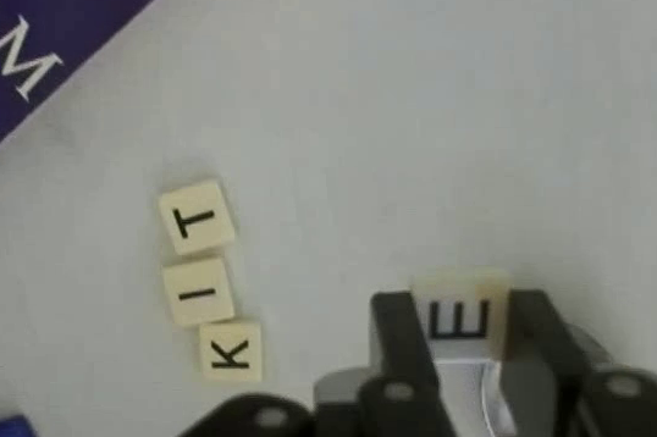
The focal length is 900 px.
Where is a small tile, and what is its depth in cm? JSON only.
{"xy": [198, 288], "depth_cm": 26.1}
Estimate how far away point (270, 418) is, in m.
0.117
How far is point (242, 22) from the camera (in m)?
0.242
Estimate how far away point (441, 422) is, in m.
0.118
